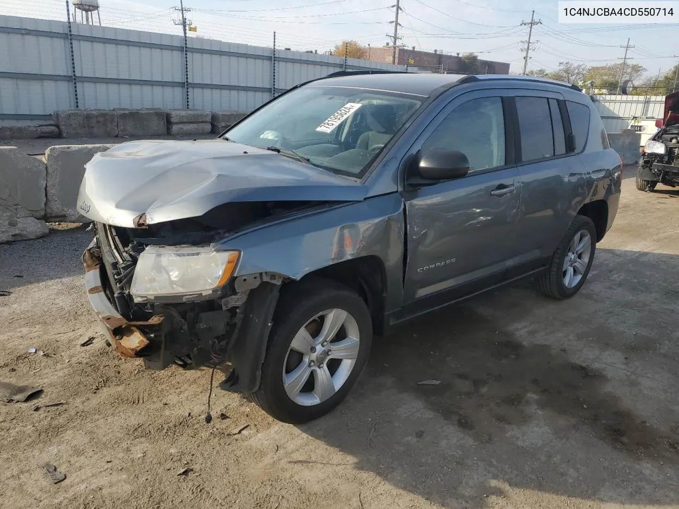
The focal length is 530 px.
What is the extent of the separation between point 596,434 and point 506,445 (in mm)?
605

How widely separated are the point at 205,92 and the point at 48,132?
585cm

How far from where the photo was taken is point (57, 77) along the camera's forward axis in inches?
553

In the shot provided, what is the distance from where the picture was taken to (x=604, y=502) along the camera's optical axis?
2647 millimetres

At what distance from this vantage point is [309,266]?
276 centimetres

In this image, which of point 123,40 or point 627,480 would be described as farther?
point 123,40

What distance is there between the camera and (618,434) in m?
3.19

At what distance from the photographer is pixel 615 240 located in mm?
7522

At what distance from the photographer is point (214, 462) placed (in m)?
2.76

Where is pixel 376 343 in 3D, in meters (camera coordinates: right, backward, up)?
(0.29, -4.12, -0.69)

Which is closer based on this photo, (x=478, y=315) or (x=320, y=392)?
(x=320, y=392)

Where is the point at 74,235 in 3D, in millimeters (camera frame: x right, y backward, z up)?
(-3079, -6152, 226)

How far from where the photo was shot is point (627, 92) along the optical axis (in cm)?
2380

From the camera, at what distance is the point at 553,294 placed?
5092 millimetres

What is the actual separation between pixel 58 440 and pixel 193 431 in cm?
70

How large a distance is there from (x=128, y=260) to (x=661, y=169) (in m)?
11.2

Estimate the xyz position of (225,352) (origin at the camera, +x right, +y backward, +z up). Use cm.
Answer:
(-59, -274, -51)

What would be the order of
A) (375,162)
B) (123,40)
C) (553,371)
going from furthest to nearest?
(123,40) > (553,371) > (375,162)

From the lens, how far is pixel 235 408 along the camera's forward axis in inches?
126

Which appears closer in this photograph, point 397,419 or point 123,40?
point 397,419

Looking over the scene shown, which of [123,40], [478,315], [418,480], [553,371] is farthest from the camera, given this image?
[123,40]

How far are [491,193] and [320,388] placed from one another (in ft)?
6.03

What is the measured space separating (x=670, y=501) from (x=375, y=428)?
154 cm
